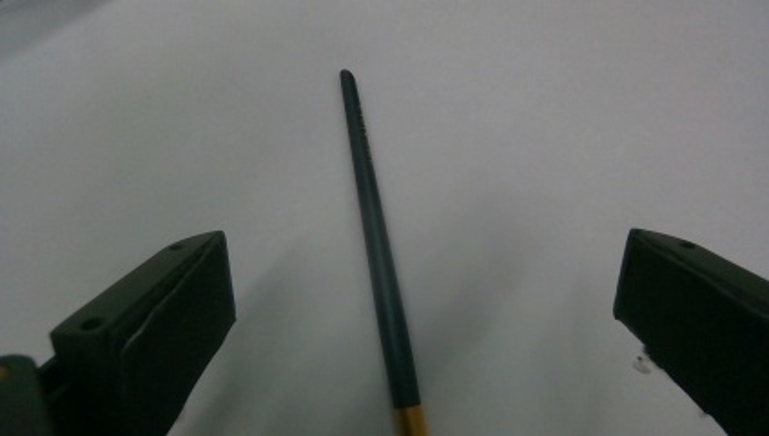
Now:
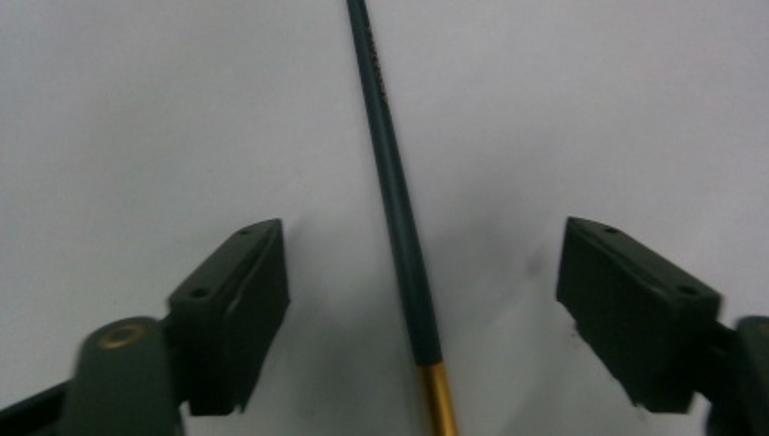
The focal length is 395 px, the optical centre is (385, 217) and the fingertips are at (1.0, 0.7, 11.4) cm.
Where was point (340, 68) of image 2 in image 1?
[332, 137]
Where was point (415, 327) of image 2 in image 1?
[394, 369]
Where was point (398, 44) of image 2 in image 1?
[385, 121]
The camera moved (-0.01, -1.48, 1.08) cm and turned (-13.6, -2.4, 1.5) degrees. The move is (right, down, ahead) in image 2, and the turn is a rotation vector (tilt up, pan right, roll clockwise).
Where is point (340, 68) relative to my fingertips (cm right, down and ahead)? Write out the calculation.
Match in image 1: (332, 137)
Lens distortion: small
With the camera's turn undone = (332, 137) rotated by (13.6, 2.4, -1.5) degrees = (342, 34)
Parallax in y = 34 - 68 = -34 px
Pixels from centre = 34 - 217 = -183 px
Depth = (focal length · move down - pixels from centre · move ahead) / parallax = (395 · (-1.48) - (-183) · 1.08) / (-34) = (-584.6 - (-197.64)) / (-34) = -386.96 / (-34) = 11.4 cm
Right of the camera = (x - centre x) · depth / focal length = (340 - 385) · 11.4 / 395 = -1.3 cm
Down from the camera = (y - centre y) · depth / focal length = (68 - 217) · 11.4 / 395 = -4.3 cm
Offset = (right, down, depth) - fingertips = (-1.3, -4.3, 11.4) - (1.0, 0.7, 11.4) = (-2.3, -5.0, 0.0) cm
Would the fingertips close on that exact spot? no
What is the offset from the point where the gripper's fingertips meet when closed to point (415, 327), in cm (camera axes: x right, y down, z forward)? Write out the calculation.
Match in image 1: (394, 369)
Lens distortion: small
With the camera's turn undone = (394, 369) rotated by (13.6, 2.4, -1.5) degrees = (412, 268)
Parallax in y = 268 - 327 = -59 px
Pixels from centre = 268 - 217 = 51 px
Depth = (focal length · move down - pixels from centre · move ahead) / parallax = (395 · (-1.48) - 51 · 1.08) / (-59) = (-584.6 - 55.08) / (-59) = -639.68 / (-59) = 10.8 cm
Right of the camera = (x - centre x) · depth / focal length = (415 - 385) · 10.8 / 395 = 0.8 cm
Down from the camera = (y - centre y) · depth / focal length = (327 - 217) · 10.8 / 395 = 3.0 cm
Offset = (right, down, depth) - fingertips = (0.8, 3.0, 10.8) - (1.0, 0.7, 11.4) = (-0.2, 2.3, -0.6) cm
Would the fingertips close on that exact spot? no
